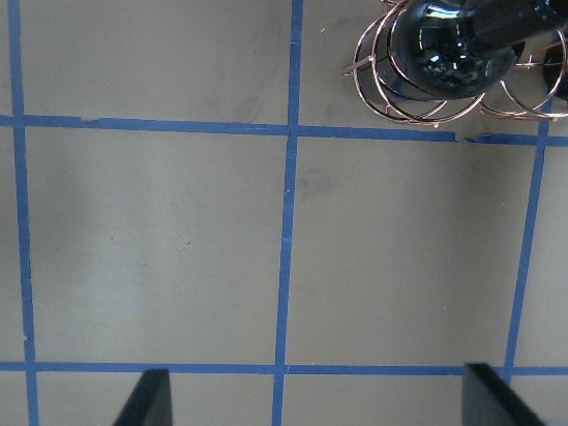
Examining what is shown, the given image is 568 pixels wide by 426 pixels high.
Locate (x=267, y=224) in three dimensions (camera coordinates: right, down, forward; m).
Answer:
(-0.016, 0.011, 0.456)

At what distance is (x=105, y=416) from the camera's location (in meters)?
0.49

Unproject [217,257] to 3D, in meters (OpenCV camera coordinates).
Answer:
(-0.064, 0.043, 0.461)

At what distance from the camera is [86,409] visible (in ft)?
1.60

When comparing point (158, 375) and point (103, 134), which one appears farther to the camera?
point (103, 134)

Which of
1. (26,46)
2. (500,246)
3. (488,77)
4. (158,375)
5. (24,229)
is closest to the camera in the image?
(158,375)

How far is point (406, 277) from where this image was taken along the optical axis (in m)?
0.48

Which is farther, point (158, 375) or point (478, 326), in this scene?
point (478, 326)

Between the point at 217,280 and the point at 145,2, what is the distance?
26.1 centimetres

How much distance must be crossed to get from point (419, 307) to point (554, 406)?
19.4 cm

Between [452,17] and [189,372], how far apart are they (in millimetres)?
399

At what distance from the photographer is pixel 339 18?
418 mm

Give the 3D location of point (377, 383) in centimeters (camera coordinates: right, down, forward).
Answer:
(9.6, 17.6, 50.0)

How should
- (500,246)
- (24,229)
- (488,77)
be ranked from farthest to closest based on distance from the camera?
(500,246)
(24,229)
(488,77)

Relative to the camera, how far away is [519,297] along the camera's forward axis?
0.49 meters

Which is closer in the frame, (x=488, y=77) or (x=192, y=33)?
(x=488, y=77)

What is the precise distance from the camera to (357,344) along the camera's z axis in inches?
19.25

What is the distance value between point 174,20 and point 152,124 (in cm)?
9.3

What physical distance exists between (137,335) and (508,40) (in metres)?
0.41

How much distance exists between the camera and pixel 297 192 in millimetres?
451

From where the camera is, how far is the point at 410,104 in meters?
0.43

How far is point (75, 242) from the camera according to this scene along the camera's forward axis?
0.45m

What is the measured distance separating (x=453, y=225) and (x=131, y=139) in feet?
1.03
